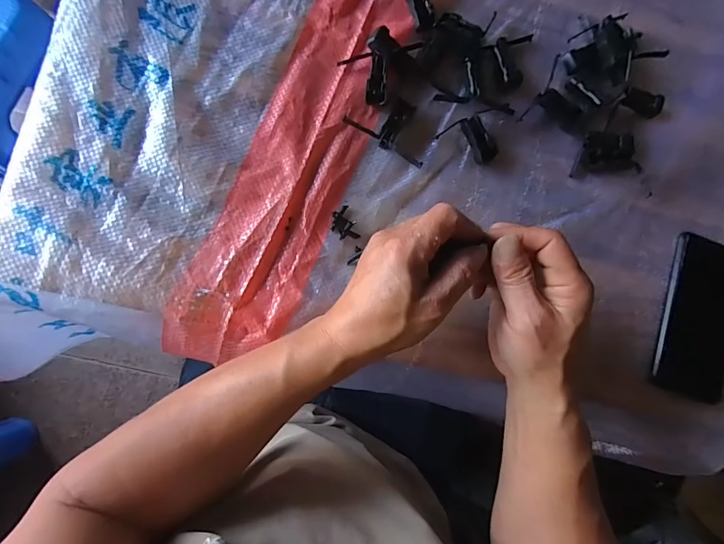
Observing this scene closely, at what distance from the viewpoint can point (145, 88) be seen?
1.073 feet

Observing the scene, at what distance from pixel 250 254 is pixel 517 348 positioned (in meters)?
0.222

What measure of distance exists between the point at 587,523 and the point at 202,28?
0.517m

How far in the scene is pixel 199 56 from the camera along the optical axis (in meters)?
0.339

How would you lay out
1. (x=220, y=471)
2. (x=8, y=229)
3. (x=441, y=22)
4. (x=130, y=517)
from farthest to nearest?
(x=441, y=22) > (x=8, y=229) > (x=220, y=471) > (x=130, y=517)

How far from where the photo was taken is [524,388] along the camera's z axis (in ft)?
0.895

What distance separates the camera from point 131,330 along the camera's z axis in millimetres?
319

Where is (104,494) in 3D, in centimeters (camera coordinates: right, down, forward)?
(-15.4, 13.3, 21.2)

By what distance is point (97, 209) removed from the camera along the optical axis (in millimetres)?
308

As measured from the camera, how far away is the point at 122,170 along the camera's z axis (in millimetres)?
316

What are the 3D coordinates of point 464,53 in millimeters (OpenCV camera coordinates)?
(99, -212, 376)

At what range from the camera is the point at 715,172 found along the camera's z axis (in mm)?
408

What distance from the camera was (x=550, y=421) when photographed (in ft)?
0.887

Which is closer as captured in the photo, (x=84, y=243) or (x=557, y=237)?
(x=557, y=237)

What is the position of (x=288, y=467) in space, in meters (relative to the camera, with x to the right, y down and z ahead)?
(-0.065, 0.170, 0.315)

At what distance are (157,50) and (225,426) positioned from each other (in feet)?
1.071

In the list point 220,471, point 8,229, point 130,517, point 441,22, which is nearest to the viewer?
point 130,517

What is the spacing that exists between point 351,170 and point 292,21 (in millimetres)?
153

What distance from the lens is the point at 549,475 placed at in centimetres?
28.0

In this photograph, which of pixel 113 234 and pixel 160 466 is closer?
pixel 160 466

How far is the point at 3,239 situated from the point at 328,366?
0.286 metres

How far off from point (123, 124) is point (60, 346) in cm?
28.8
